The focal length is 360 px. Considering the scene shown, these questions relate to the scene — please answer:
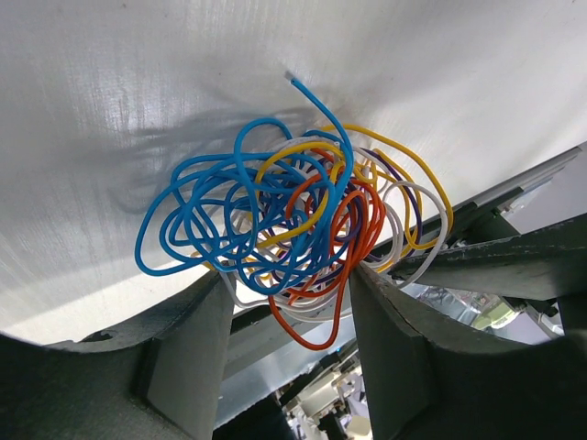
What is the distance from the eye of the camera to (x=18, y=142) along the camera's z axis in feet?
0.258

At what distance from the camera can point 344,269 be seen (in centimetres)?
13.5

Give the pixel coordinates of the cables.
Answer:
[274,220]

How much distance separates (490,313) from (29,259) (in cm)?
93.1

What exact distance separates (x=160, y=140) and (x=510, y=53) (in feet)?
0.578

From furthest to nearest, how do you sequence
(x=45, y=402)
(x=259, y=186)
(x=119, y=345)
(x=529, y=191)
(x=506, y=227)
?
1. (x=529, y=191)
2. (x=506, y=227)
3. (x=259, y=186)
4. (x=119, y=345)
5. (x=45, y=402)

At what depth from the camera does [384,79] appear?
5.33 inches

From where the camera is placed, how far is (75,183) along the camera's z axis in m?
0.095

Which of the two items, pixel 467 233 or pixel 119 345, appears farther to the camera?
pixel 467 233

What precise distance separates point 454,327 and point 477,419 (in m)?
0.029

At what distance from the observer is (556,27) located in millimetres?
183

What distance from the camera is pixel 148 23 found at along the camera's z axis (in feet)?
0.244

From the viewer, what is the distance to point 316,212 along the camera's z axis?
0.111m

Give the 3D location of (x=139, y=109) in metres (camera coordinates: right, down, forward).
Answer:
(-0.037, -0.030, 0.089)

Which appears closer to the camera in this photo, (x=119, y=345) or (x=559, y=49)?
(x=119, y=345)

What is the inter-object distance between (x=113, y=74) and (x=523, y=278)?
14.3 centimetres

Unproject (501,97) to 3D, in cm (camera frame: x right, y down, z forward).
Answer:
(12.7, -8.0, 21.6)

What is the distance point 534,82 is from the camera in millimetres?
227
